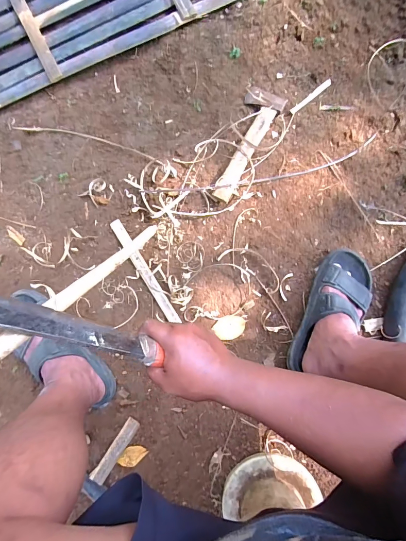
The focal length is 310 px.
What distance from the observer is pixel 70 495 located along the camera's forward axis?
38.0cm

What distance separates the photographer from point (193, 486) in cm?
64.7

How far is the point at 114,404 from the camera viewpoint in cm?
67.7

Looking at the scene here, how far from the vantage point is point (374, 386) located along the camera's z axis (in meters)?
0.469

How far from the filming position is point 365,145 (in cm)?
69.9

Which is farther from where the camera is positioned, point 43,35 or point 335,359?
point 43,35

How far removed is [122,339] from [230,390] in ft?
0.447

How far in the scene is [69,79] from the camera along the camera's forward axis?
72.9cm

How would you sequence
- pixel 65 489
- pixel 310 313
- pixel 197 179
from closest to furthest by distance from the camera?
pixel 65 489
pixel 310 313
pixel 197 179

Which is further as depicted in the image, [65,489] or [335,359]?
[335,359]

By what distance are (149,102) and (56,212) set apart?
0.329 metres

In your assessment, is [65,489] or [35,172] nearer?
[65,489]

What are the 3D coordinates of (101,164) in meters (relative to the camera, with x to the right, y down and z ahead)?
(-0.233, -0.243, 0.718)

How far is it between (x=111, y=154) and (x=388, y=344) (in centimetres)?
67.1

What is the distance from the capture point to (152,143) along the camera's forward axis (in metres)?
0.721

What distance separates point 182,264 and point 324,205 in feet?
1.120

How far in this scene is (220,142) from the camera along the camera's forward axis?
27.57 inches

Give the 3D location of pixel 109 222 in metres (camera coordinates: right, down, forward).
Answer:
(-0.209, -0.106, 0.700)

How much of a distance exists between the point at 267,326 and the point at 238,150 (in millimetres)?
390

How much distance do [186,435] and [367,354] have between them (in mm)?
402

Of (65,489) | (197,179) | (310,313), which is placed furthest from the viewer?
(197,179)

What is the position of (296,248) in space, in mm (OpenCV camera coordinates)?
(206, -49, 692)

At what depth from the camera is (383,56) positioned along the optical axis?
0.716m
